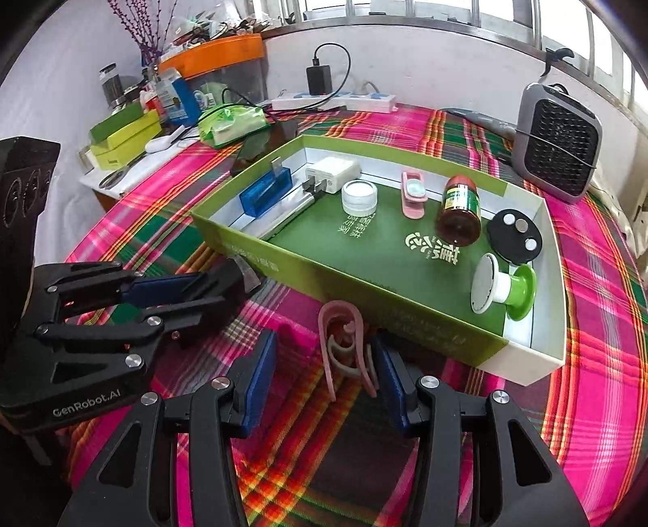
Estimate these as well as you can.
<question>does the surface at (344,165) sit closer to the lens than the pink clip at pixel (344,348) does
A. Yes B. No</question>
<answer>B</answer>
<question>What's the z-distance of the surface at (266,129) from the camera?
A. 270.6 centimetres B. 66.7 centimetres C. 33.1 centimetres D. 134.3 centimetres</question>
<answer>C</answer>
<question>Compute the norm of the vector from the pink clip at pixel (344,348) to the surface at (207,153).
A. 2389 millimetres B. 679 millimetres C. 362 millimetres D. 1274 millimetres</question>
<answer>C</answer>
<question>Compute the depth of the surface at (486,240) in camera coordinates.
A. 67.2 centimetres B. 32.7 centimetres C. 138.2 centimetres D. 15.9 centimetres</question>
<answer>D</answer>
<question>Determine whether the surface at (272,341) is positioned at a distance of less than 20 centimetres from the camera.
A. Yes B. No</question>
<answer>A</answer>
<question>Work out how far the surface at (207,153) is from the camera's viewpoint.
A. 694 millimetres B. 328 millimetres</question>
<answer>B</answer>
